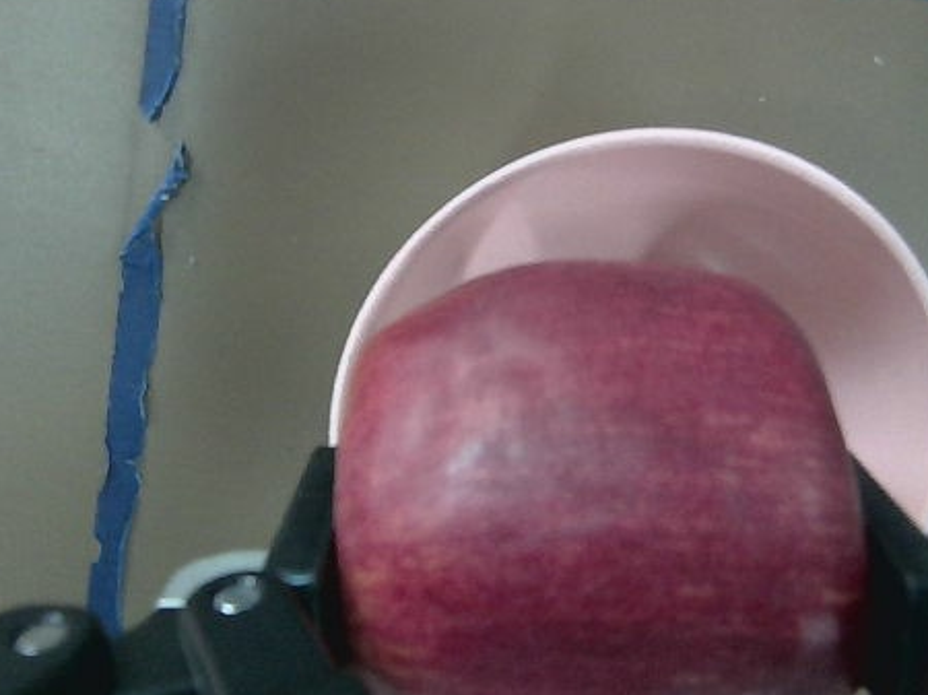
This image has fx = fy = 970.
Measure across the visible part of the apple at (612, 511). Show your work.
Actual size ≈ 7.1 cm
Endpoints: (335, 511), (858, 511)
Apparent size = 858 − 335 = 523 px
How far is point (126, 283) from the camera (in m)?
0.228
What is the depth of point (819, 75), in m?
0.224
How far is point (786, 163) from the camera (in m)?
0.207
